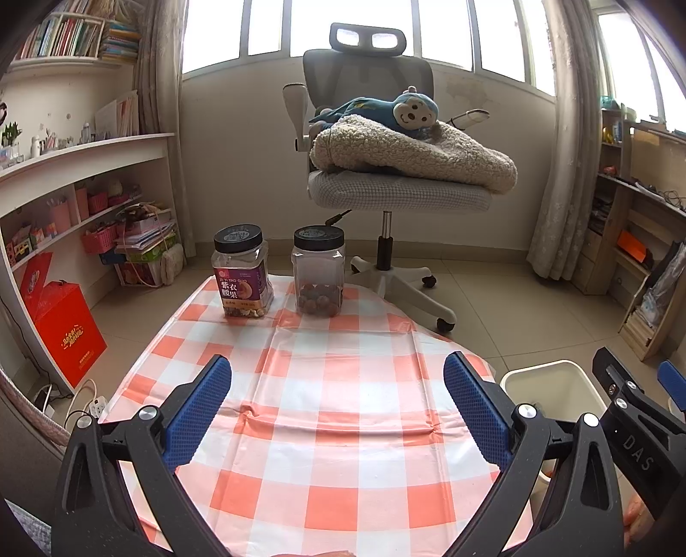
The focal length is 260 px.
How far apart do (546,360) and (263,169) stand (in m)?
1.490

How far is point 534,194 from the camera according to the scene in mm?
1174

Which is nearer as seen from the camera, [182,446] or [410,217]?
[182,446]

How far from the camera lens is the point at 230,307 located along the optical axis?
1.662 feet

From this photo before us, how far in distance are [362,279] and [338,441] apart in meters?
0.680

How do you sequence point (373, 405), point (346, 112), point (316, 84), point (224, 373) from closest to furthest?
point (224, 373), point (373, 405), point (346, 112), point (316, 84)

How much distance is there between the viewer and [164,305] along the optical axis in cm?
100.6

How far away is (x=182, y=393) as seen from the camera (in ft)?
0.251

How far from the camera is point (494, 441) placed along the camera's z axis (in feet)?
0.205

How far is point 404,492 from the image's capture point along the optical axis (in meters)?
0.225

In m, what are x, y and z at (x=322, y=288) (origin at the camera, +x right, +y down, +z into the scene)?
(-0.029, 0.010, 0.502)

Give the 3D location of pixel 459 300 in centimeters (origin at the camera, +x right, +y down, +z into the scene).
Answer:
(51.9, 7.3, 104.4)

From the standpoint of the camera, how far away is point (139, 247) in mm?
944

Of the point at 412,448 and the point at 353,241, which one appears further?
the point at 353,241

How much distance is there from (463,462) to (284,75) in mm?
1486

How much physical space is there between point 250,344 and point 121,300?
1113 mm

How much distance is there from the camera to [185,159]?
3.706 ft

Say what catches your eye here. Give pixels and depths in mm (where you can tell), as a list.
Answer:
- labelled jar [243,274]: 461 mm
- clear jar [317,274]
- checked tablecloth [334,411]: 334 mm
